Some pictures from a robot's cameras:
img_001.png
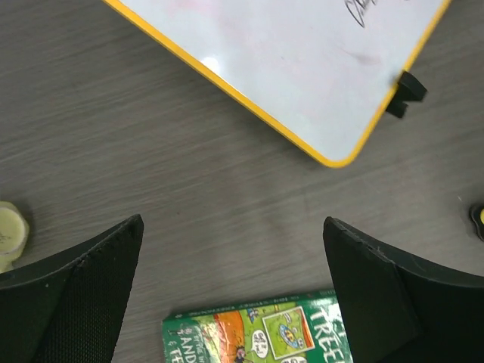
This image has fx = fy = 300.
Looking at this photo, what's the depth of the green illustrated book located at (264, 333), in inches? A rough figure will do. Estimated at 11in.
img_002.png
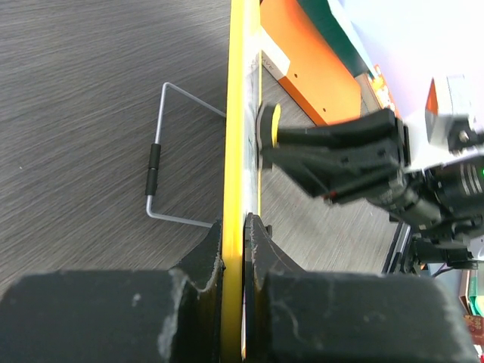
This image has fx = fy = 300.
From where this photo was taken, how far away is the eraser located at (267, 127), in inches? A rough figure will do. That's 11in.
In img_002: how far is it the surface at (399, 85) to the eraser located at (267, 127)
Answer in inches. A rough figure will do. Close to 28in.
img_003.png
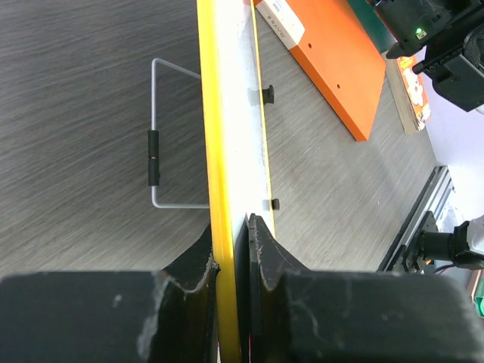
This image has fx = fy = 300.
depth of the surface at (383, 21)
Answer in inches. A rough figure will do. I'd estimate 10in.
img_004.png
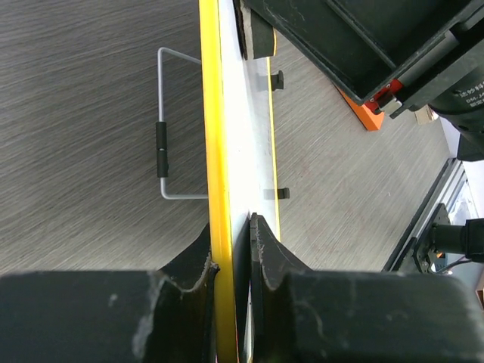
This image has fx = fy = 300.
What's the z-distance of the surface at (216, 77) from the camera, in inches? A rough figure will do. 4in from the camera.
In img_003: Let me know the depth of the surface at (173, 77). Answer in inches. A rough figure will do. It's about 13in away.
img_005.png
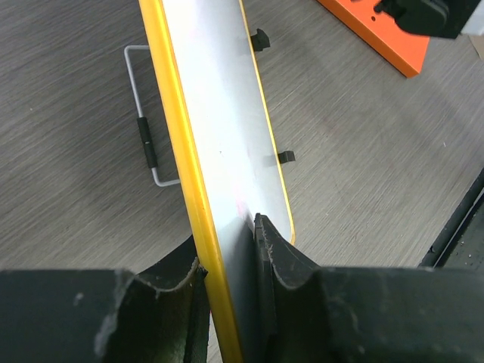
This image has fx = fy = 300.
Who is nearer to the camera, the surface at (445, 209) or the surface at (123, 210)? That's the surface at (123, 210).
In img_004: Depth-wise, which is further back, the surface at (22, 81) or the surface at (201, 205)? I think the surface at (201, 205).
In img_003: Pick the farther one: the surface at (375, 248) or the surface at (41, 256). The surface at (375, 248) is the farther one.
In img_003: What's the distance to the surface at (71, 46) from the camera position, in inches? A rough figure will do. About 11in from the camera.
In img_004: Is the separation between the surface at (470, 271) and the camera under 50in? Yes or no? Yes
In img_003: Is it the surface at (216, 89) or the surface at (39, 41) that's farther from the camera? The surface at (39, 41), it's more distant.
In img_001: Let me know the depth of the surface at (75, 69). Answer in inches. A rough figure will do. I'd estimate 13in.
